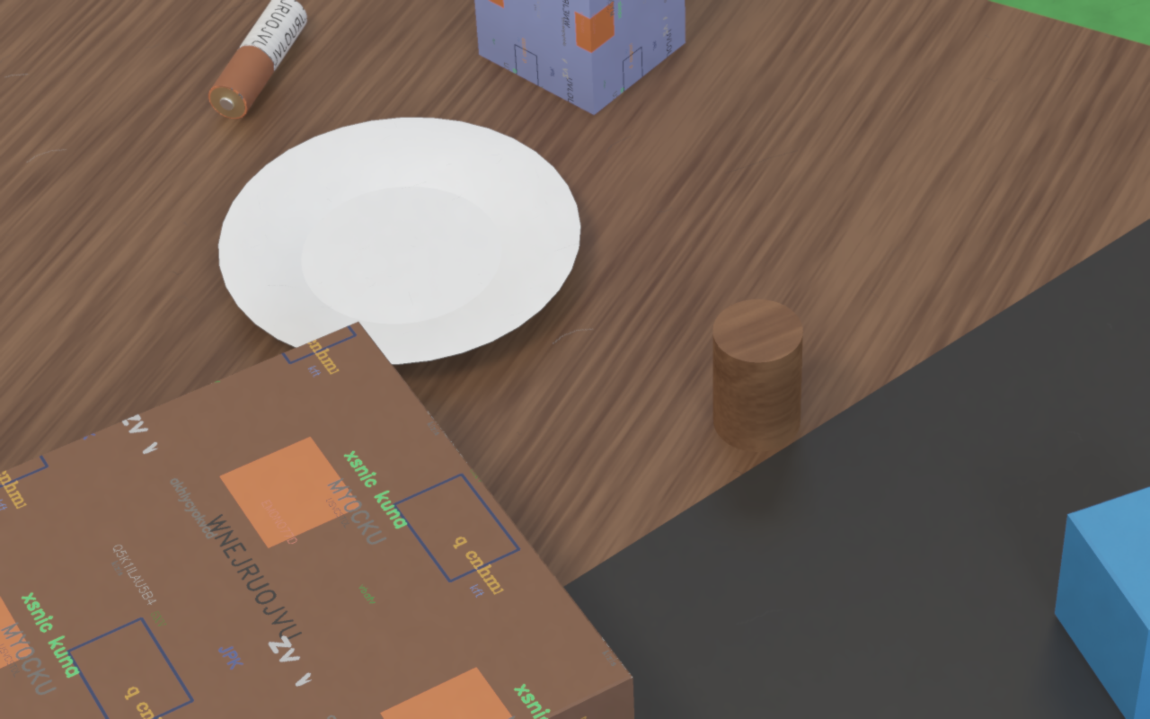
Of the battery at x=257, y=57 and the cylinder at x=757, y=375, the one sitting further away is the battery.
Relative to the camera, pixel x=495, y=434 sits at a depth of 1.083 meters.
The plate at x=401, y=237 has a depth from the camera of 1.157 meters.
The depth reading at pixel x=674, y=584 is 1.026 meters.
